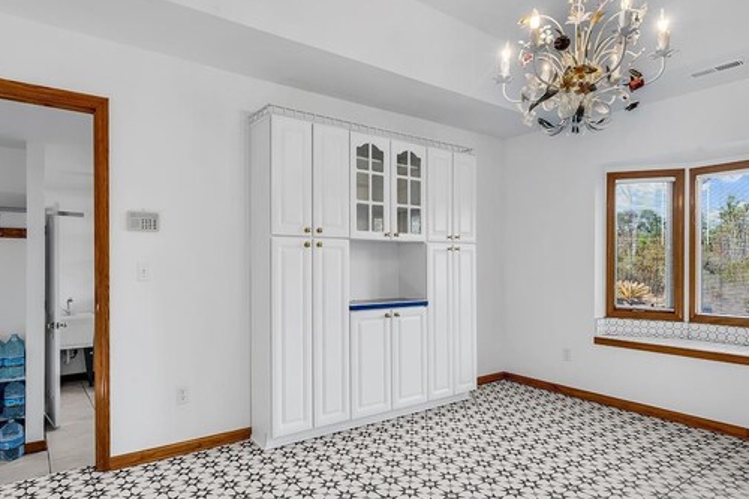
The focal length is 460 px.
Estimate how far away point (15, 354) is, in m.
3.250
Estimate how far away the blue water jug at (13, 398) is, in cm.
323.5
